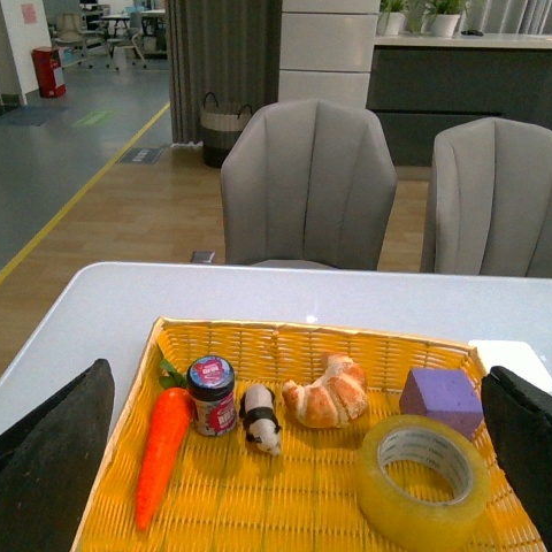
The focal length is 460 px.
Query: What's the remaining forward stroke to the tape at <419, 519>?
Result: 0.145 m.
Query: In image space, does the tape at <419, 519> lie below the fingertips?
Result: Yes.
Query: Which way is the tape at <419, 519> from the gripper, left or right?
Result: Right.
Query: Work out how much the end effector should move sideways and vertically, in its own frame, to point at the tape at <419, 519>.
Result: Right by 0.127 m / down by 0.280 m.
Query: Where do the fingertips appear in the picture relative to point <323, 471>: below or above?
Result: Above.
